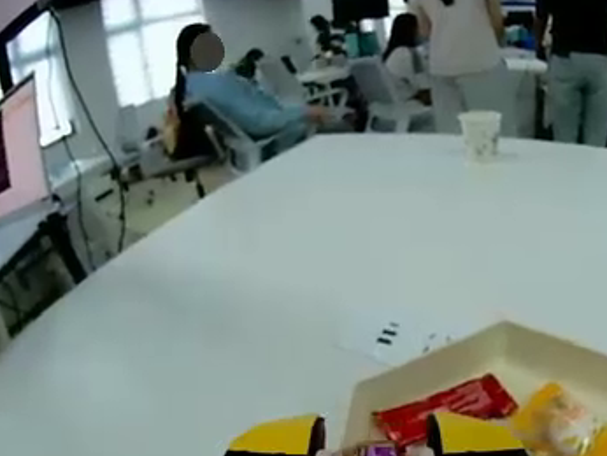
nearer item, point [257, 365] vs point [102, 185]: point [257, 365]
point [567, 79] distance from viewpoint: 146.1 centimeters
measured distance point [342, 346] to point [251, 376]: 8.0 centimeters
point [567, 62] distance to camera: 140.7 centimeters
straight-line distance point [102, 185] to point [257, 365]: 424.7 centimeters
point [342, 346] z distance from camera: 29.3 centimeters
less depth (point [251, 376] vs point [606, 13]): point [251, 376]
